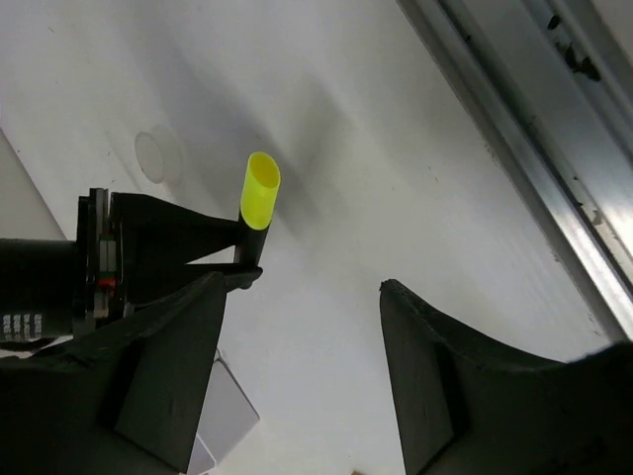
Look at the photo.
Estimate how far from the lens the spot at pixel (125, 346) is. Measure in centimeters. 7.8
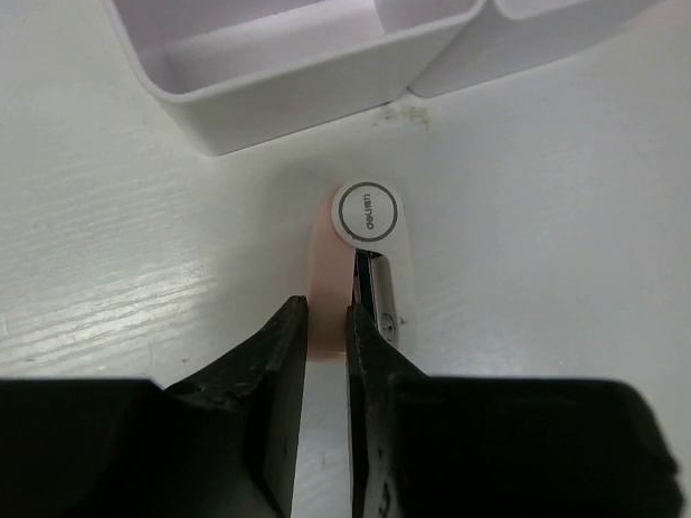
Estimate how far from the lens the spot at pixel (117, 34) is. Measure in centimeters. 9.6
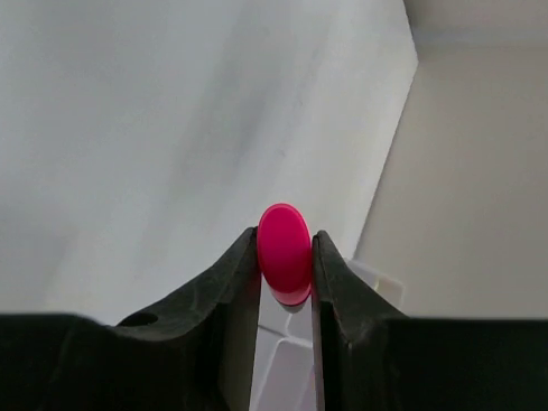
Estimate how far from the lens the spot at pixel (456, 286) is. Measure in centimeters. 65.2
